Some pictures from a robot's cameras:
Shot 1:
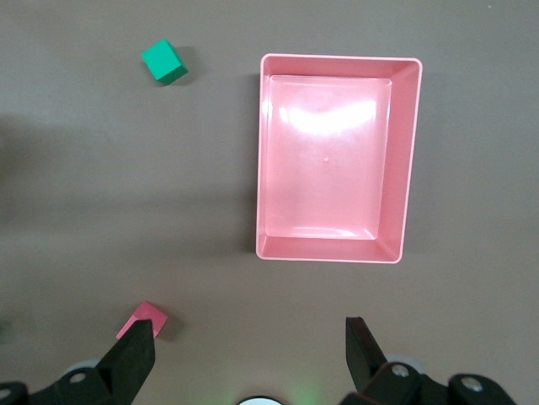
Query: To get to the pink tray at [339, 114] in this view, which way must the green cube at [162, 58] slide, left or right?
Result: right
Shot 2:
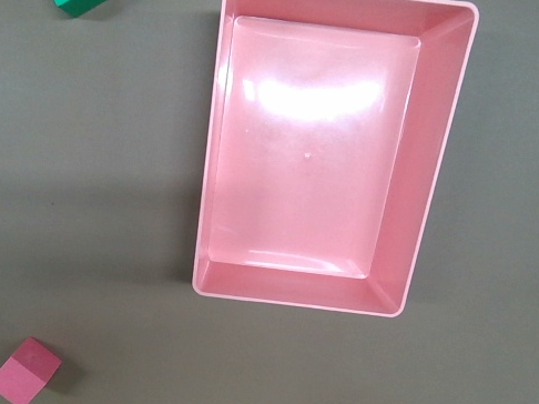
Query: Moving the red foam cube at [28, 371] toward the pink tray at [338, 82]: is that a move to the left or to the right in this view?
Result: right
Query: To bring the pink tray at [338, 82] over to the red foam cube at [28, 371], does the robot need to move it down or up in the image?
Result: down
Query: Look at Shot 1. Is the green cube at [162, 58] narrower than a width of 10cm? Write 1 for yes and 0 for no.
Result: 1
